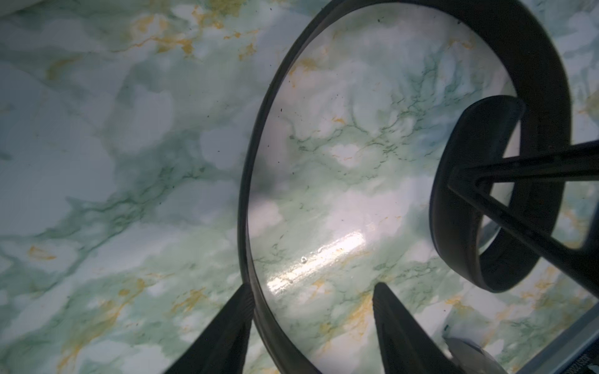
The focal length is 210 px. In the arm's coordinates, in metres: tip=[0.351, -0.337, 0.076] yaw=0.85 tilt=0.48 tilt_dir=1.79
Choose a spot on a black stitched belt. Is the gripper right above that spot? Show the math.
Black stitched belt: pixel (502, 21)
Spot straight below the gripper: (285, 243)
Gap right in the image ≈ 0.180 m
Gap up in the image ≈ 0.162 m
Image right, in the arm's axes = (cos(yaw), sin(yaw)) = (cos(0.85), sin(0.85)) = (0.660, 0.751)
Image up, in the arm's axes = (-sin(yaw), cos(yaw)) = (-0.751, 0.660)
Move = gap right × image right + gap up × image up = 0.180 × (0.660, 0.751) + 0.162 × (-0.751, 0.660) = (-0.003, 0.242) m
New position = tip + move = (0.351, -0.337) + (-0.003, 0.242) = (0.348, -0.095) m
Length of the move = √((-0.003)² + 0.242²) = 0.242 m
Lined up (within 0.02 m)? 0.242 ≥ 0.02, so no
